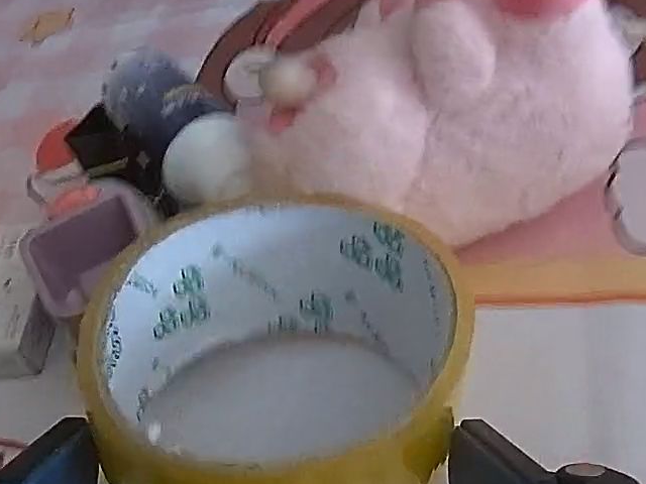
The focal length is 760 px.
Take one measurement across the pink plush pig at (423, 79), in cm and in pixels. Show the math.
True size ≈ 7.6 cm
Endpoints: (368, 3), (525, 219)
Apparent size = √((525 − 368)² + (219 − 3)²) = 267 px
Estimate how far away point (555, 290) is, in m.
0.198
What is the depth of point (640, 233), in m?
0.201
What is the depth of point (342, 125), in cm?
18.3
